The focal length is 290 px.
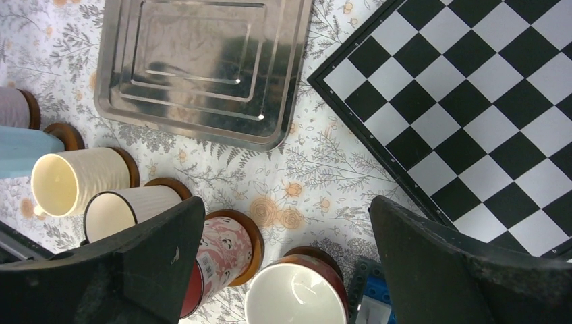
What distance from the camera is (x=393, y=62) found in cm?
32.2

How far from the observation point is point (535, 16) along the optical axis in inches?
10.99

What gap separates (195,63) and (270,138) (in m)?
0.164

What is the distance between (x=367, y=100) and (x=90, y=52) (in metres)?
0.479

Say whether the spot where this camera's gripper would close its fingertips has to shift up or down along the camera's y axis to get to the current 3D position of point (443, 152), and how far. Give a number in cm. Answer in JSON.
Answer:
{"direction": "up", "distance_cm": 3.2}

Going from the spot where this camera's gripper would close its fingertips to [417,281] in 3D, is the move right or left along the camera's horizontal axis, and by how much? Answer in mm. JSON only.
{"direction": "right", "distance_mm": 43}

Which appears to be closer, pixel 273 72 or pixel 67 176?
pixel 273 72

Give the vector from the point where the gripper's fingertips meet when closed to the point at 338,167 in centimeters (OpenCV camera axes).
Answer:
(6.4, -1.5, 21.7)

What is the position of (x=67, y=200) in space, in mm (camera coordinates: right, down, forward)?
(-326, 51, 424)

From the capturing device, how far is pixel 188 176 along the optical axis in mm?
440

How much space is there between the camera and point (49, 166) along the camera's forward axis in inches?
16.06

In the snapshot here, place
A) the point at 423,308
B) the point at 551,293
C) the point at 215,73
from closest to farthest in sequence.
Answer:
1. the point at 551,293
2. the point at 423,308
3. the point at 215,73

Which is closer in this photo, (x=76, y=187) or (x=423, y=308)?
(x=423, y=308)

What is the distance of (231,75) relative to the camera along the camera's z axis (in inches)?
16.08

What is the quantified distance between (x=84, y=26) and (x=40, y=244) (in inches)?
16.35

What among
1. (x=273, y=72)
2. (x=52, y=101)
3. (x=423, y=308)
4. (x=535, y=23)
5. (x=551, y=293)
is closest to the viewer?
(x=551, y=293)

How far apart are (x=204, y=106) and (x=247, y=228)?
18.5 cm

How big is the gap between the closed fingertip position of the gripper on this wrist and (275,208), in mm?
250

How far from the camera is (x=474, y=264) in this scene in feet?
0.217

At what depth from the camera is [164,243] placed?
101 millimetres

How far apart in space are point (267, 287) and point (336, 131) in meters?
0.201

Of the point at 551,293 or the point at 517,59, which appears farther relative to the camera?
the point at 517,59

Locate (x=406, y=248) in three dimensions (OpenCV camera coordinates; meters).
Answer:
(0.042, 0.030, 0.104)

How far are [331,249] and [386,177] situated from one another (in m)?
0.114

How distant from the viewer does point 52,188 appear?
42.1 cm

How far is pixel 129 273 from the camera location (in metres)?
0.079

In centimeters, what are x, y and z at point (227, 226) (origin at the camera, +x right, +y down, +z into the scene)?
(-7.8, 7.8, 37.2)
